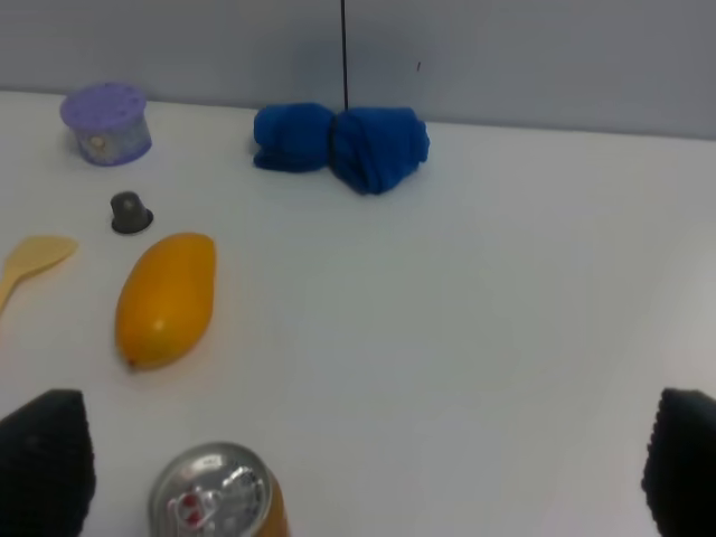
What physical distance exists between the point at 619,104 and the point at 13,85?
63.2cm

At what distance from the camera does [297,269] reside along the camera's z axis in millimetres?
559

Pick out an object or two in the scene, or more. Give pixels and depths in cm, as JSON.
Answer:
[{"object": "gold can", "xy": [218, 497], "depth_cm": 32.6}]

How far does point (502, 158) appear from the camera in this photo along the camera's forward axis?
663 mm

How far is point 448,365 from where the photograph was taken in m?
0.490

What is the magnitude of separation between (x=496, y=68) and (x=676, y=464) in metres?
0.593

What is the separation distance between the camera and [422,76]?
2.206 ft

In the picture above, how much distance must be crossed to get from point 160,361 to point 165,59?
14.23 inches

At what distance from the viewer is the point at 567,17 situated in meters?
0.611

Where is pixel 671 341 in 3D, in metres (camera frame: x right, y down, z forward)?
(0.228, 0.053, 0.503)

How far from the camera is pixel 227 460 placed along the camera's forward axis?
338 millimetres

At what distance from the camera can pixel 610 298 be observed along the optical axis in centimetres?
53.4

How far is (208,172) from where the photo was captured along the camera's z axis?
64.7cm

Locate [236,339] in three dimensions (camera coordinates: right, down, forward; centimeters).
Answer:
(-9.2, 5.2, 50.7)

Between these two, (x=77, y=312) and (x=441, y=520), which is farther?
(x=77, y=312)

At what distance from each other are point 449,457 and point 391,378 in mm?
70

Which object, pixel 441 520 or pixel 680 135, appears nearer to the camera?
pixel 441 520
